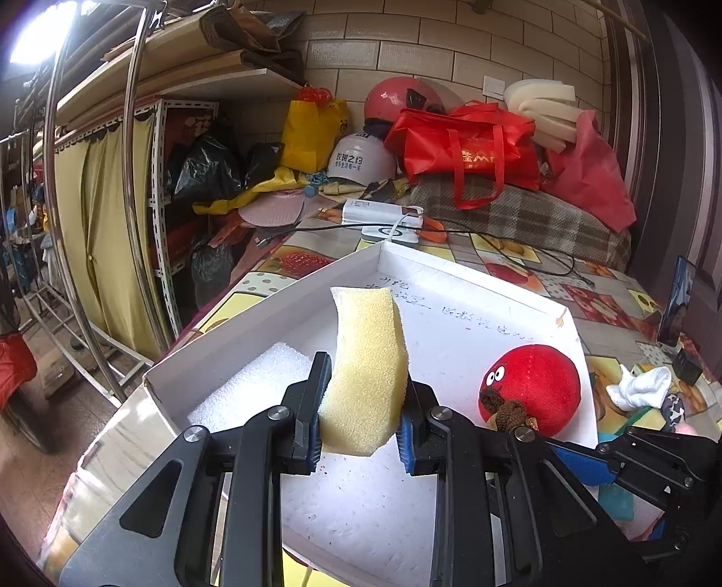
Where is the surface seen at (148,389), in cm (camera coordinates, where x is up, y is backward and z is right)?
(-5.1, -11.4, -11.4)

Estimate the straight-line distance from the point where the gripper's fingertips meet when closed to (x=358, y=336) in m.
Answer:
0.050

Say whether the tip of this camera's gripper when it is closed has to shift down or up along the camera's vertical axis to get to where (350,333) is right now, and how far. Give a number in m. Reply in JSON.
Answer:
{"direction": "up", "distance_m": 0.023}

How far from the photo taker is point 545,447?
0.191 ft

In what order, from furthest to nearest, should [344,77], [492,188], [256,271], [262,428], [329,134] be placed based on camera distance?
[344,77] → [329,134] → [492,188] → [256,271] → [262,428]

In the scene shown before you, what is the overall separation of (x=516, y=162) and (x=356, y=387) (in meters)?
0.699

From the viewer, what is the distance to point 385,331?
0.285 ft

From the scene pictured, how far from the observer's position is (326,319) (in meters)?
0.250

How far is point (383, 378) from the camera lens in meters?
0.081

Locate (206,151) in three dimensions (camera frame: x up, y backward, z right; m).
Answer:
(0.435, -0.669, -0.457)

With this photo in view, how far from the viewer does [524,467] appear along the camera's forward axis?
53 mm

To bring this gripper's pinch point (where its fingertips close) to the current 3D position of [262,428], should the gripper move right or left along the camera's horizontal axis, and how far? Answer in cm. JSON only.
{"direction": "left", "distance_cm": 2.7}

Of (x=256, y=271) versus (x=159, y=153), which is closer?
(x=256, y=271)

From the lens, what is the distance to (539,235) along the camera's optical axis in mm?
625

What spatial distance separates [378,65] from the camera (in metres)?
0.744

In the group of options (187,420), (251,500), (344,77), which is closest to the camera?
(251,500)

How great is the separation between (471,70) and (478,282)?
3.040ft

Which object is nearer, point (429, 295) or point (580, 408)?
point (580, 408)

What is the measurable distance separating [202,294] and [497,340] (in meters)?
0.888

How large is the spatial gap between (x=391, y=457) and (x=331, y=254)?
0.290 meters

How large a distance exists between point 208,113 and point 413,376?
1.048 m

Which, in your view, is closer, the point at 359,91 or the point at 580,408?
the point at 580,408

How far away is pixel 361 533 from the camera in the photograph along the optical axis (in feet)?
0.328

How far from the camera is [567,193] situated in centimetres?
58.1

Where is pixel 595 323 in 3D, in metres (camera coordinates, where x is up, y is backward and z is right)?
(-0.042, -0.302, 0.356)

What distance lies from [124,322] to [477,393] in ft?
4.123

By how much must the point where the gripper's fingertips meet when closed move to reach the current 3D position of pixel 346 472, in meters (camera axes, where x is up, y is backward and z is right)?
(-0.062, 0.000, -0.006)
